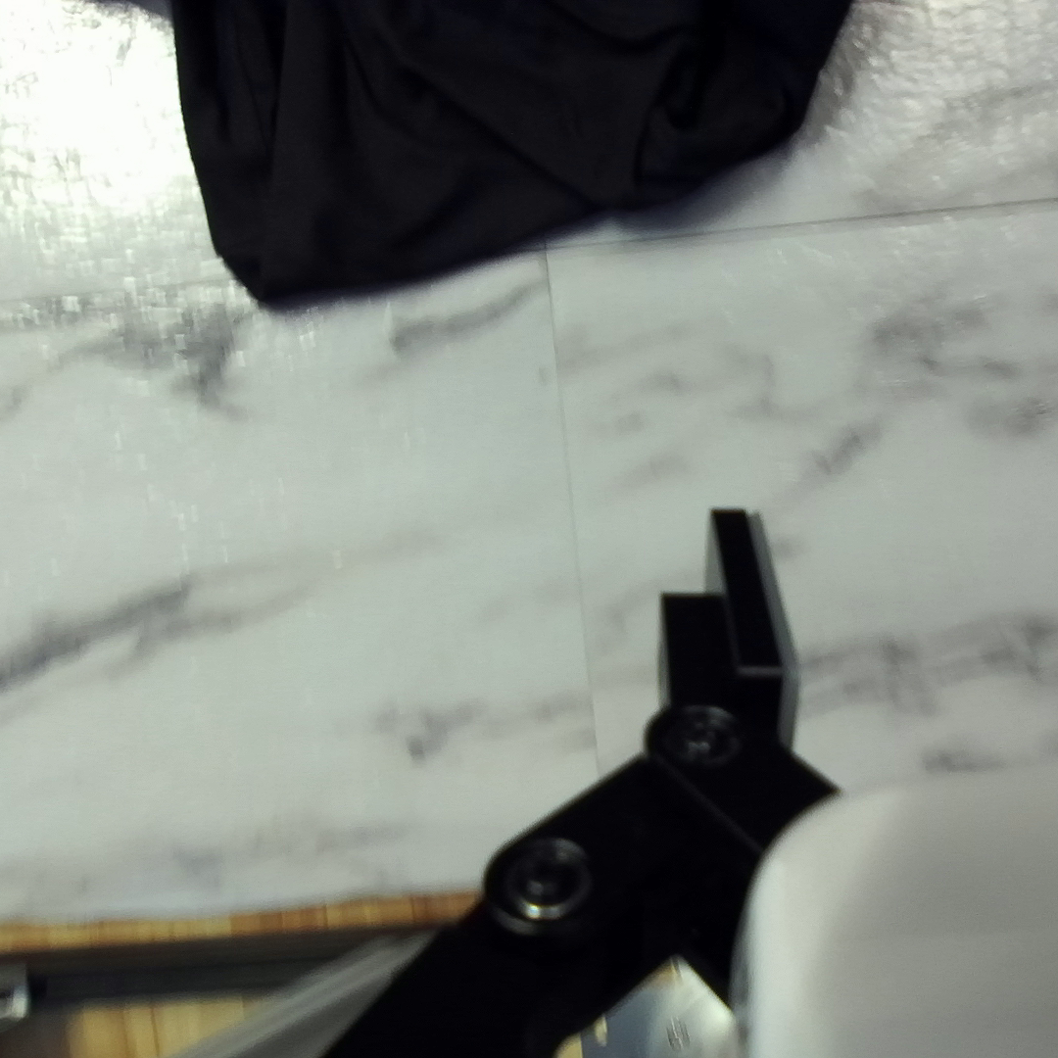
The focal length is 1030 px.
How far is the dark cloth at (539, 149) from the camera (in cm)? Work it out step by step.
True size ≈ 23.2 cm
Edges: (191, 149), (767, 149)
Apparent size = 767 - 191 = 576 px
Distance = focal length × true size / apparent size = 1030 × 23.2 / 576 = 41.5 cm
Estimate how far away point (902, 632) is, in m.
0.447
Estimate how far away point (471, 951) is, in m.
0.092
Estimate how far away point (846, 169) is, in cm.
41.9
